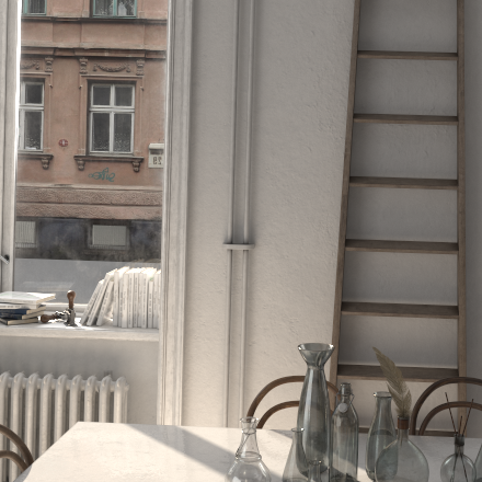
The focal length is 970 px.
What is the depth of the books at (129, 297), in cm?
435.7
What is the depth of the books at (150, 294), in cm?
436.2
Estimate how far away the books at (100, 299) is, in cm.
437.1
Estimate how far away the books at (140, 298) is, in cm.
438.1
